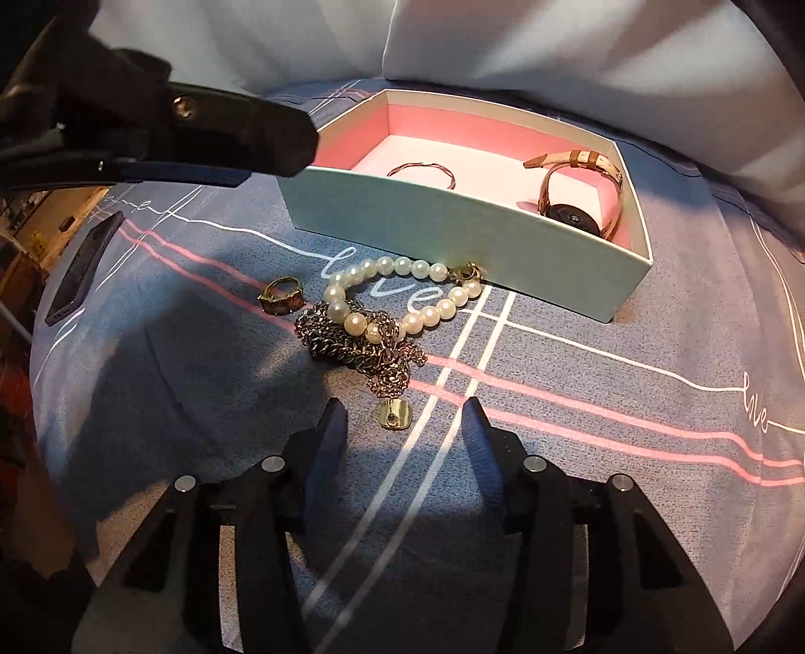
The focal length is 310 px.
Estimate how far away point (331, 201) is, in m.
0.154
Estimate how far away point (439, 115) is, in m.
0.219
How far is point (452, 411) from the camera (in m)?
0.123
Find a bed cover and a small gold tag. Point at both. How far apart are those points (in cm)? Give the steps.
Bed cover: pixel (587, 377), depth ≈ 12.2 cm
Small gold tag: pixel (394, 414), depth ≈ 12.2 cm
Difference across the image ≈ 8.9 cm
Depth difference = 12.2 - 12.2 = 0.0 cm
Total distance = √(difference across the image² + depth difference²) = √(8.9² + 0.0²) = 8.9 cm
